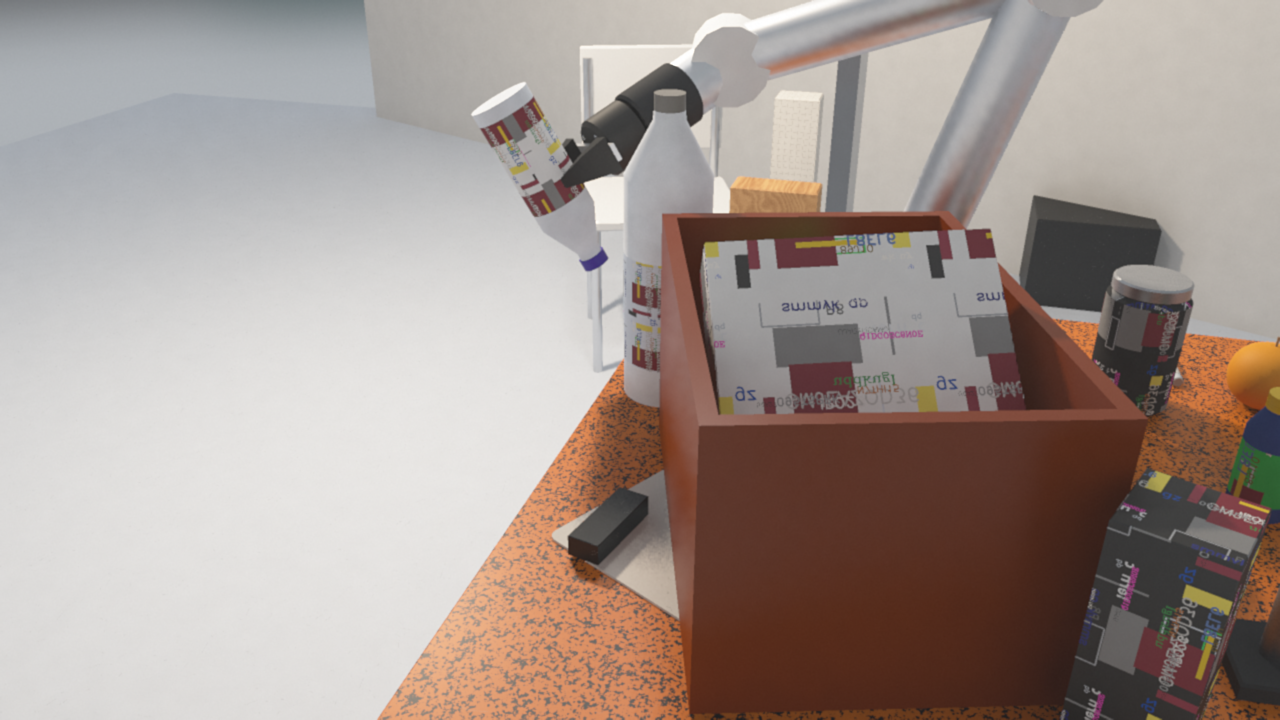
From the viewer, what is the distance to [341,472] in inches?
99.37

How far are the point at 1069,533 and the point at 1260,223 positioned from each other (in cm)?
303.5

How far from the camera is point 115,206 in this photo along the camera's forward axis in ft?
14.320

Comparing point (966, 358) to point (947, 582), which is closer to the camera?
point (947, 582)

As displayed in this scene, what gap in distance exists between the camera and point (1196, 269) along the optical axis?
330.9 centimetres

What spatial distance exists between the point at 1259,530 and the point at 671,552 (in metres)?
0.425

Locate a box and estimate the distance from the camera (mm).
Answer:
[858, 324], 719 mm

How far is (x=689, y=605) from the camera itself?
674mm

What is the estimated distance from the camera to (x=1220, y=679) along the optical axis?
721 millimetres

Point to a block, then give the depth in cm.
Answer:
(608,525), 84.5 cm

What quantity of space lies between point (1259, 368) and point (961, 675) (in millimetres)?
575

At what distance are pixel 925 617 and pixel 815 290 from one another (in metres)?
0.230

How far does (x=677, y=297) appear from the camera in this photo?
2.485ft

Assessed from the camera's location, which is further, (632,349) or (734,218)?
(632,349)

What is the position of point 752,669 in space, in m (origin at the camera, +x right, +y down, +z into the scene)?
(0.073, 0.200, 0.672)

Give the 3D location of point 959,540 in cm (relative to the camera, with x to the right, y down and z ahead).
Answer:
(19.5, 11.0, 63.2)

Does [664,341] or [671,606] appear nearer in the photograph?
[671,606]

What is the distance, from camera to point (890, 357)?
711mm

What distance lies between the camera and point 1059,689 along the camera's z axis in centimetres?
69.0
